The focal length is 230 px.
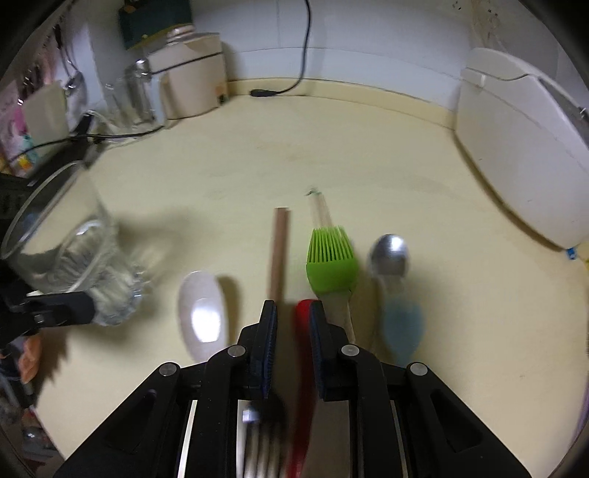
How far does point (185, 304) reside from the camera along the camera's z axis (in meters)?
0.145

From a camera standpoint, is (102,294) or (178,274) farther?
(178,274)

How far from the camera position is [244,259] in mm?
168

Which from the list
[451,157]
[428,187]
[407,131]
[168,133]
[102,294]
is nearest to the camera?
[102,294]

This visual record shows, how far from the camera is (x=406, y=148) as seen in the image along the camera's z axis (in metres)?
0.272

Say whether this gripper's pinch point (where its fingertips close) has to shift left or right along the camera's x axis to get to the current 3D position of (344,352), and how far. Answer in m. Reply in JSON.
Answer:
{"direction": "right", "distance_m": 0.018}

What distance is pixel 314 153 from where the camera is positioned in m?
0.259

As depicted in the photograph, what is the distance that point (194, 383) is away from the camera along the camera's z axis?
6.6cm

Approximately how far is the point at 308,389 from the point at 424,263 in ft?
0.416

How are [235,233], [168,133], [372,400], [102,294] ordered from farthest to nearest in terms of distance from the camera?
[168,133]
[235,233]
[102,294]
[372,400]

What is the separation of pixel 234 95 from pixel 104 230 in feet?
1.717

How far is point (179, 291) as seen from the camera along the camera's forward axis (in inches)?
5.86

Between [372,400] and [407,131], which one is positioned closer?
[372,400]

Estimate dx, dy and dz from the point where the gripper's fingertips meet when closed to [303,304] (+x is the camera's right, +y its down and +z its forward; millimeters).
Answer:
(7, -3, 11)

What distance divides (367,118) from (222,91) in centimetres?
32.2

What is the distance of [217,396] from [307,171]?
0.225 m

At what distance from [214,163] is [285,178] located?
0.339ft

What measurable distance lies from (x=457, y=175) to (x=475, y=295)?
188 mm

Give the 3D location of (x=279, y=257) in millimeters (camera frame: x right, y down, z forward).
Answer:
(-9, 5, 168)

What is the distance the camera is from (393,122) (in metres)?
0.335

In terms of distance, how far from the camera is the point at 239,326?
0.136 meters

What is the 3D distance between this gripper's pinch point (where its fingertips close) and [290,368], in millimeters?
33

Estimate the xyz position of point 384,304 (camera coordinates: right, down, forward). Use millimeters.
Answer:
(62, 35, 138)

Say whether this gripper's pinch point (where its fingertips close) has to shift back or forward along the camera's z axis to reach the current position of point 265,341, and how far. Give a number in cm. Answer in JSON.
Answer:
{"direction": "back", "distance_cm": 4.3}

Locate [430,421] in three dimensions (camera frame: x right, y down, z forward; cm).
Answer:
(3.9, 4.7, 4.0)

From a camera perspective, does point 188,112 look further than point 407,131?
Yes

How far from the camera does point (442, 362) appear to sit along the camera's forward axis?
4.30 inches
